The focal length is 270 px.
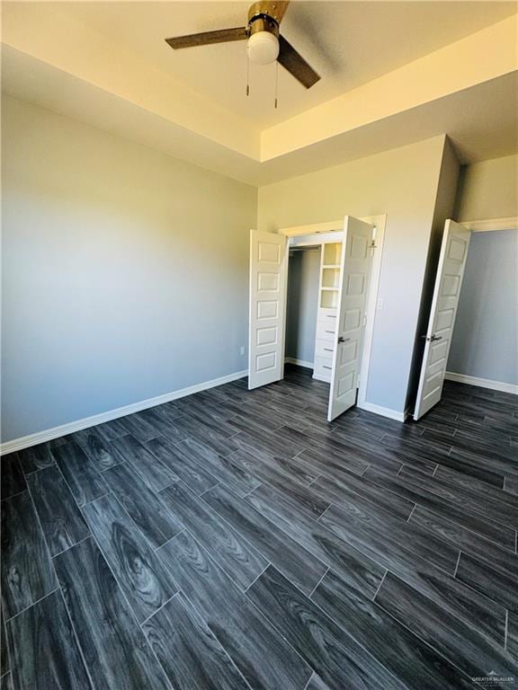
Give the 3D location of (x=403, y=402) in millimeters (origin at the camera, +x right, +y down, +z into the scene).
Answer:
(1638, 648, 3115)

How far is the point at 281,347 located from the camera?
425 centimetres

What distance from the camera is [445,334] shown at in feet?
10.8

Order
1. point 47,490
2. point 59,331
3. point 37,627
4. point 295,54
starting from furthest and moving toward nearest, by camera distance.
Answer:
1. point 59,331
2. point 47,490
3. point 295,54
4. point 37,627

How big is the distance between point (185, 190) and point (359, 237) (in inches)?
82.4

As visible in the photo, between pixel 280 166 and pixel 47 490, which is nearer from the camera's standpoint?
pixel 47 490

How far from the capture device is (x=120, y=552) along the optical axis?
160cm

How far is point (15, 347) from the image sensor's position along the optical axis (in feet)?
7.73

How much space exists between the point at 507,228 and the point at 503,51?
6.91 ft

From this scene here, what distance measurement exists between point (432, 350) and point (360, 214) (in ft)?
5.69

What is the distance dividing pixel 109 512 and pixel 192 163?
3.60 meters

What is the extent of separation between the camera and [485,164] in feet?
10.5

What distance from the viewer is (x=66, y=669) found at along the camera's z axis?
1.11 metres

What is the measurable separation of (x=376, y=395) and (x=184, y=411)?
91.2 inches

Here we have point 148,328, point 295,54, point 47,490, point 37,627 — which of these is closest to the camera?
point 37,627

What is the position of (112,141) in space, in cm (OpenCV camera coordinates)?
(-142, -199, 268)

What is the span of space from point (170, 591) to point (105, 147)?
354 centimetres

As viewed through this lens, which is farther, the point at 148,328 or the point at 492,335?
the point at 492,335

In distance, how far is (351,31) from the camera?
186 cm

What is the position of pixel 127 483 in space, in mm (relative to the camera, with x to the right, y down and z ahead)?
(-1027, 1083, 2139)

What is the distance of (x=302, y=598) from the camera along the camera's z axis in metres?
1.39

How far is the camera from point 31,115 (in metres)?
2.23

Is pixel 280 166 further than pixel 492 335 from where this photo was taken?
No
